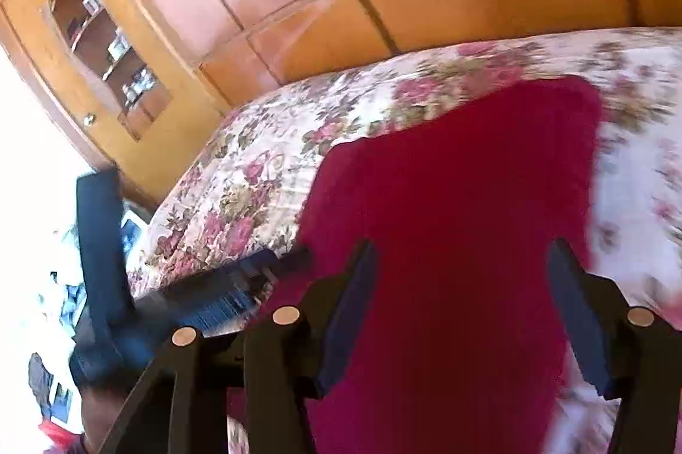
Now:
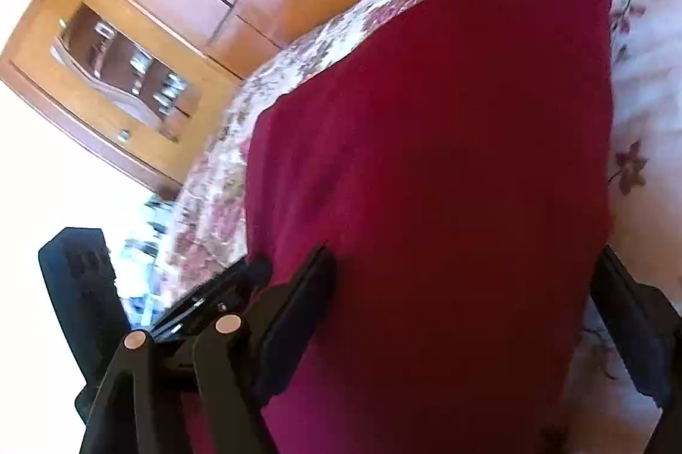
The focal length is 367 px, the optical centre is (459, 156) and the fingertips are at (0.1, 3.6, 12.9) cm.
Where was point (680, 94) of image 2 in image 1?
[638, 197]
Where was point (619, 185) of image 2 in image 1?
[594, 246]
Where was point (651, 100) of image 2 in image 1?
[619, 199]
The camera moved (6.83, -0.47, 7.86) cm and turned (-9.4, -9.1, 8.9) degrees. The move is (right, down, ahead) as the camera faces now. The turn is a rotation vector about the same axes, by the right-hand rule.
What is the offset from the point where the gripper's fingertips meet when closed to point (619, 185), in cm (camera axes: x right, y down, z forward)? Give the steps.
In image 1: (594, 246)
Lens distortion: too large to triangulate
Depth by eye ≈ 12.1 cm
Right of the camera ≈ 5.7 cm
Down from the camera ≈ 1.0 cm
From the fingertips = (right, down, depth) − fingertips = (5.7, 1.0, 12.1) − (0.1, 3.6, 12.9) = (5.6, -2.6, -0.8) cm
Between the fingers? no
